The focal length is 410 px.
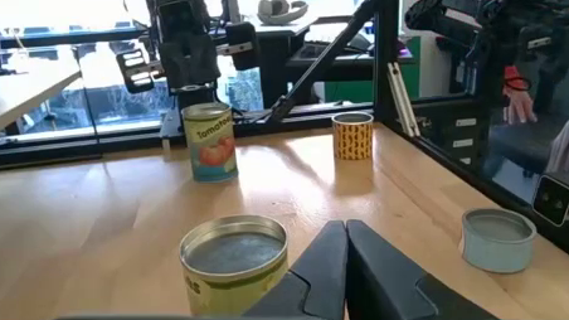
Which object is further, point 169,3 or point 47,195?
point 47,195

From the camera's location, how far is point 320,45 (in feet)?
4.005

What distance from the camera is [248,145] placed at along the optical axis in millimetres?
712

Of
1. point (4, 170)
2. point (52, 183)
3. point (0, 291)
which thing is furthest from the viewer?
point (4, 170)

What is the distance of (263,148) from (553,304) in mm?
475

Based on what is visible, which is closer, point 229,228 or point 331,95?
point 229,228

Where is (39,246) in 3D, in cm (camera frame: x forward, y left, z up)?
(45.3, 26.6, -9.4)

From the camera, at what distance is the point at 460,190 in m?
0.503

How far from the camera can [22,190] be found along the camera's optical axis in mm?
596

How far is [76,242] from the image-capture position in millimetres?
453

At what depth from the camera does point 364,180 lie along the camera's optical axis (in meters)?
0.549

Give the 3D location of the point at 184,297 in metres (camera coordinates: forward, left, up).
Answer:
(0.357, 0.087, -0.120)

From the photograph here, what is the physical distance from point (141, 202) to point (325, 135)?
0.344 m

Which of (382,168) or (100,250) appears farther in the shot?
(382,168)

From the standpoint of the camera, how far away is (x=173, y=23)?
0.540 meters

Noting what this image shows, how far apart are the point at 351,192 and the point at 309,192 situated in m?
0.055

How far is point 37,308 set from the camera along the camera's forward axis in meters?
0.359

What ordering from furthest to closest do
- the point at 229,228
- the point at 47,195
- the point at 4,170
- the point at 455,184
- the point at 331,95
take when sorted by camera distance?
the point at 331,95 > the point at 4,170 > the point at 47,195 > the point at 455,184 > the point at 229,228

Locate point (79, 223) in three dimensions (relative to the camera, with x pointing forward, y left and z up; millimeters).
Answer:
(496, 243, -76)

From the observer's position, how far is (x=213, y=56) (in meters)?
0.551

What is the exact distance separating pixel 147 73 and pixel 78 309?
1.053 feet

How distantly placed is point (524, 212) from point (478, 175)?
9.9 cm

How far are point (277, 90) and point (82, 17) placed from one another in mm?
1145
